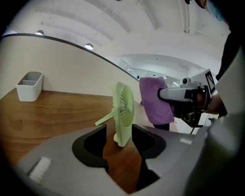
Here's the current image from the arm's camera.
Estimate the distance that separates the cloth located at (155, 100) and the fan located at (123, 113). Answer: 7.7 cm
Which is at less depth: the fan located at (123, 113) or the cloth located at (155, 100)? Answer: the cloth
How much extra distance from the camera does the spot at pixel (109, 57) have compared with the spot at pixel (169, 70)? Answer: 61.5 cm
Which one is deeper in the image, the spot at pixel (120, 74) or the spot at pixel (167, 61)? Answer: the spot at pixel (167, 61)
Say the depth of the spot at pixel (108, 58). Answer: 317.5 cm
